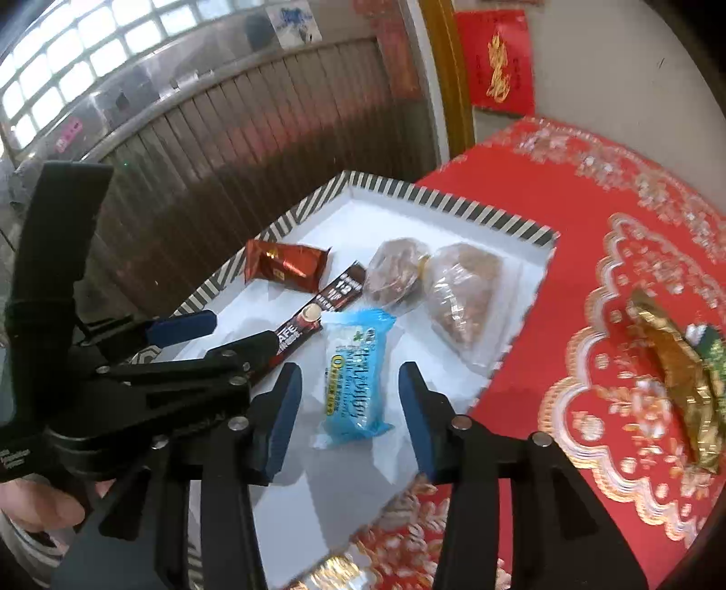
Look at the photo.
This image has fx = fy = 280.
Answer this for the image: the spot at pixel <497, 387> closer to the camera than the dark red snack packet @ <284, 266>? yep
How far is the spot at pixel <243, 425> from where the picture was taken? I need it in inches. 2.9 inches
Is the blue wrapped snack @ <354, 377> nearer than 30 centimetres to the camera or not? yep
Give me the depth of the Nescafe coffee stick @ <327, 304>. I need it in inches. 8.1 inches
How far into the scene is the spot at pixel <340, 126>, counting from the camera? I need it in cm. 43.1 centimetres
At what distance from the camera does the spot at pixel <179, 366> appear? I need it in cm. 9.8 centimetres
